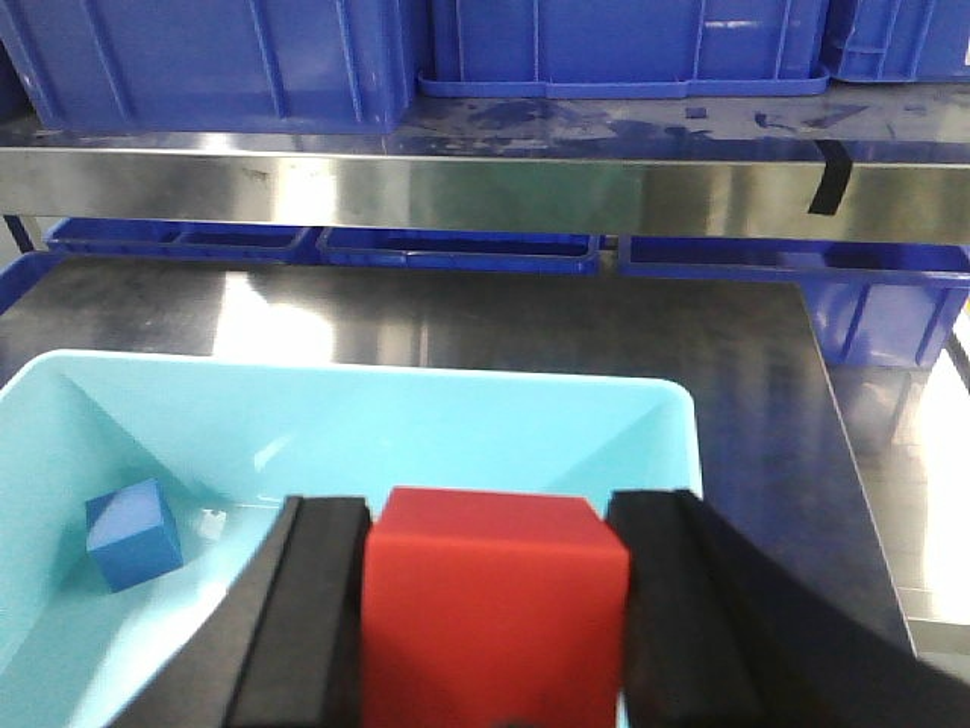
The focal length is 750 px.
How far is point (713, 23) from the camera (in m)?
0.63
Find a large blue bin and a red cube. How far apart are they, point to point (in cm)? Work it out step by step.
Large blue bin: pixel (314, 67), depth ≈ 57.9 cm
Red cube: pixel (496, 590), depth ≈ 9.3 cm
Difference across the image ≈ 27.3 cm
Depth difference = 57.9 - 9.3 = 48.6 cm
Distance = sqrt(difference across the image^2 + depth difference^2) = sqrt(27.3^2 + 48.6^2) = 55.7 cm
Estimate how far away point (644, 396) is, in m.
0.34
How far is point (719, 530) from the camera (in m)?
0.10
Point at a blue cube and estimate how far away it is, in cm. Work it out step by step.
Pixel: (132, 537)
Edges: (115, 492), (147, 579)
Size in the image = sqrt((147 - 115)^2 + (579 - 492)^2) = 93 px
Real size ≈ 4.6 cm
Depth = focal length * real size / size in the image = 750 * 4.6 / 93 = 37.1 cm
